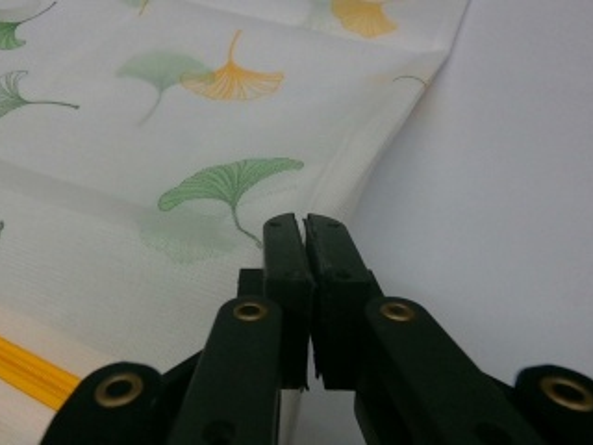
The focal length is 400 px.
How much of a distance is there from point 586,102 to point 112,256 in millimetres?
234

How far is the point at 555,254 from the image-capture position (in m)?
0.159

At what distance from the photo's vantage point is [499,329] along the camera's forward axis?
0.465ft

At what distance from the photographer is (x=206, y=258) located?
14.7 centimetres

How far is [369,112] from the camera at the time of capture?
20.0 centimetres

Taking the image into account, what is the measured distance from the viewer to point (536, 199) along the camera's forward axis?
174mm

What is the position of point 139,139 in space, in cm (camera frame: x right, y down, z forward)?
(-7.5, -4.0, 18.8)

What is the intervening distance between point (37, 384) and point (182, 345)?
40mm

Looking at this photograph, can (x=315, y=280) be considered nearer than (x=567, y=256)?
Yes

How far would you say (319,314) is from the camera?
79mm

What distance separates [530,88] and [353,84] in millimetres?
91

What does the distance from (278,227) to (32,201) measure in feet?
0.415

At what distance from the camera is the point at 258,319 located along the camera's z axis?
0.069 meters

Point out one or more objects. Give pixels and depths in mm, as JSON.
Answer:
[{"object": "cloth", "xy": [104, 139], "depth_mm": 188}]

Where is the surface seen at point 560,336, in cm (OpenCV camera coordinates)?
(8.8, 3.8, 14.1)

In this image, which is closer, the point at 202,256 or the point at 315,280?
the point at 315,280

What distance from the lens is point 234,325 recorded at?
2.65 inches

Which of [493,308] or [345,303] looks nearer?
[345,303]
